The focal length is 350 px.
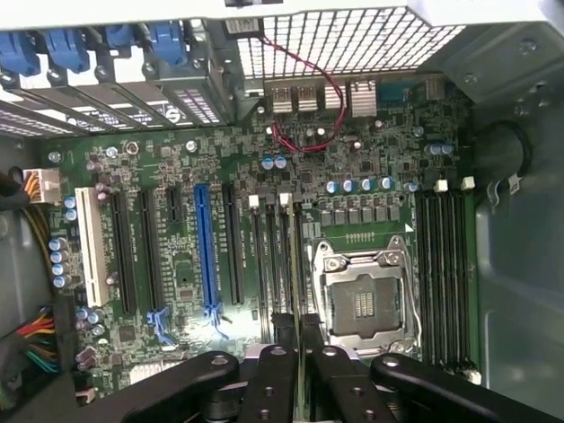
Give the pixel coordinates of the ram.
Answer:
(295, 285)

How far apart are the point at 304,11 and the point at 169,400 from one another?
0.392 ft

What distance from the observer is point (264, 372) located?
0.093 meters

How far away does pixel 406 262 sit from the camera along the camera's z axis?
10.57 inches

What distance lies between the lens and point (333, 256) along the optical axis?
26.8 centimetres

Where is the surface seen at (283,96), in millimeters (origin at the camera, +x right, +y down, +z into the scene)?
(1, -80, 247)

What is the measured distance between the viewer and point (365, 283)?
0.884 feet

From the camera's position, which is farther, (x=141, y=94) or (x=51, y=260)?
(x=51, y=260)

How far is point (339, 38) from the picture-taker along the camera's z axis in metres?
0.172

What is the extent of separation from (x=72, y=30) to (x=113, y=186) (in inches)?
5.58

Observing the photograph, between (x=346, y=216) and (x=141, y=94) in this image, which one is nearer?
(x=141, y=94)

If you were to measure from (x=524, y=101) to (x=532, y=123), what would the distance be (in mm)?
14

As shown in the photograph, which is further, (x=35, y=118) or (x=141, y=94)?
(x=35, y=118)

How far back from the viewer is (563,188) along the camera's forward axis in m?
0.190

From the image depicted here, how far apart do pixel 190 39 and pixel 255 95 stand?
9.1 centimetres

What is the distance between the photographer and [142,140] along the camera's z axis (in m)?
0.262

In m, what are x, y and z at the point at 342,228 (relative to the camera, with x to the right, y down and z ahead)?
(0.046, 0.013, 0.269)

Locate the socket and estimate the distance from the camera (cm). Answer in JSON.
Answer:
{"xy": [364, 298], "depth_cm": 27.0}

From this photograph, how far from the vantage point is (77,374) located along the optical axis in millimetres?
265
